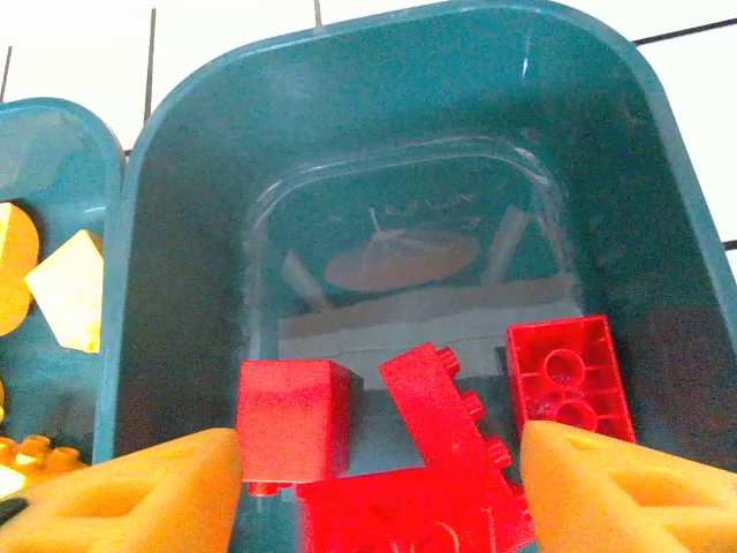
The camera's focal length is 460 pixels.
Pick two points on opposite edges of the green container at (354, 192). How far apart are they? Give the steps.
True size: about 16.8 cm
Opposite edges: (114, 239), (715, 234)
Size in the image = sqrt((715 - 114)^2 + (239 - 234)^2) = 601 px
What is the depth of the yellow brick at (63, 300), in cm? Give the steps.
True size: about 4.3 cm
Opposite edges: (61, 344), (66, 242)
Size in the image = sqrt((66 - 61)^2 + (344 - 242)^2) = 102 px
Distance = focal length * true size / size in the image = 460 * 4.3 / 102 = 19.4 cm
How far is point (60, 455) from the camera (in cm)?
17.6
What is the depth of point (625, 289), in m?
0.146
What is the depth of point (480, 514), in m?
0.129
